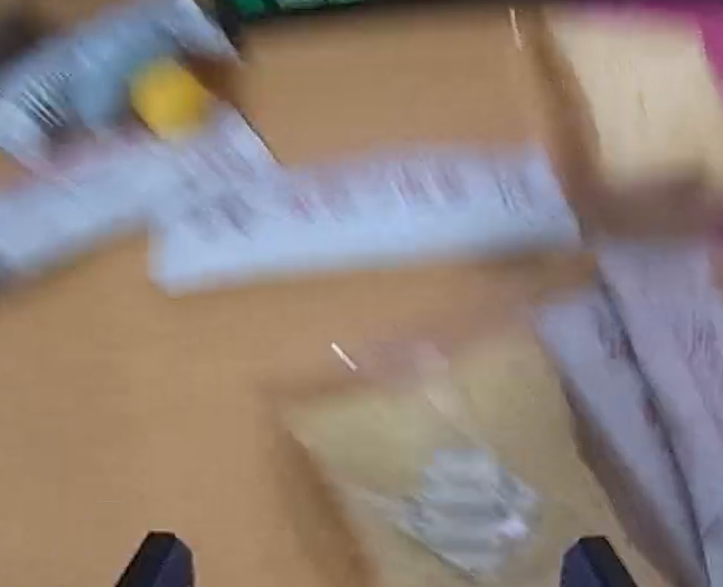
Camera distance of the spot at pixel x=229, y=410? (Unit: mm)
roughly 206 mm
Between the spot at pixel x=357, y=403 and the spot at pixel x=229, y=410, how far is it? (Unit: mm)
roughly 41 mm
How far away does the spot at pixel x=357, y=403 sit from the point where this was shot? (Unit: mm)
roughly 194 mm
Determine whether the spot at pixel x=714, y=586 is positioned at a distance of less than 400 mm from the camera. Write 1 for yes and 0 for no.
1
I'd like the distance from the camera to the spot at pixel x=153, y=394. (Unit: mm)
roughly 207 mm
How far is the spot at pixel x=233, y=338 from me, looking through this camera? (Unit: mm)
roughly 220 mm
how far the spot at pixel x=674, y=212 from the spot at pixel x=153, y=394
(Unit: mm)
roughly 209 mm
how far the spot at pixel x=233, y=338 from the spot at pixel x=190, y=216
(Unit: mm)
roughly 52 mm
